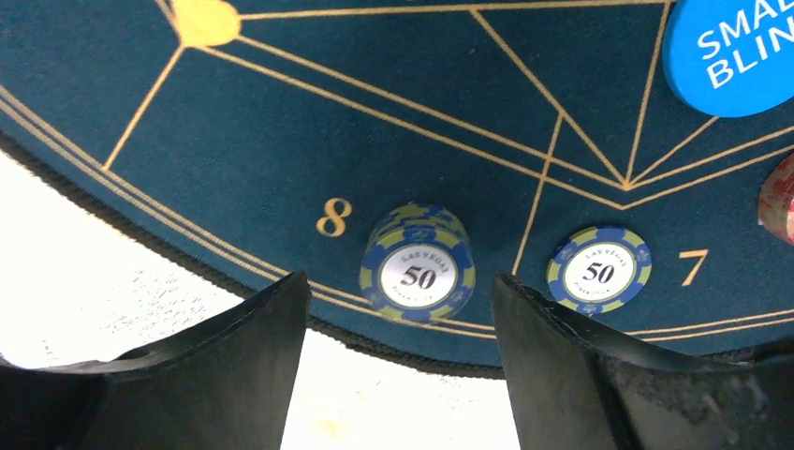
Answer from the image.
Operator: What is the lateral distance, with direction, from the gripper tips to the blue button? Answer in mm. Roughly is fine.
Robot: right 98 millimeters
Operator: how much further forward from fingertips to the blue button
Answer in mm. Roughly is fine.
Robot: roughly 39 millimeters
